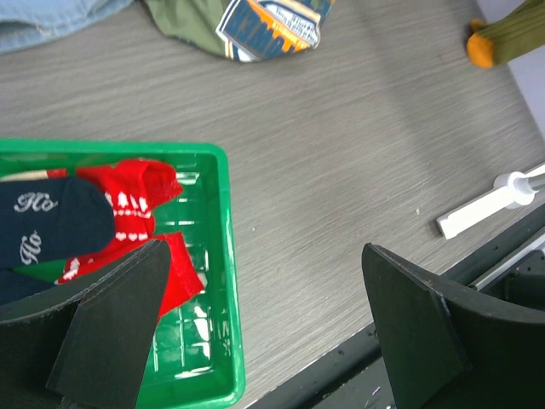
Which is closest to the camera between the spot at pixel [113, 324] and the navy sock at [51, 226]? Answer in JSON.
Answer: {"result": "spot at pixel [113, 324]"}
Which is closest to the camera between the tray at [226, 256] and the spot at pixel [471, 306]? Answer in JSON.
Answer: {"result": "spot at pixel [471, 306]"}
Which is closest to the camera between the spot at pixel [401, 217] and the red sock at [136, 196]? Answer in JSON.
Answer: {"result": "red sock at [136, 196]"}
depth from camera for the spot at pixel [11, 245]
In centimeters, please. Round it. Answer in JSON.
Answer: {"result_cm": 29}
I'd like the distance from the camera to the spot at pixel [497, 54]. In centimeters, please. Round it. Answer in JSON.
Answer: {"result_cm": 58}
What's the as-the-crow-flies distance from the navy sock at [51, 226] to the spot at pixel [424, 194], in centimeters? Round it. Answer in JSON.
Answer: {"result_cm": 47}
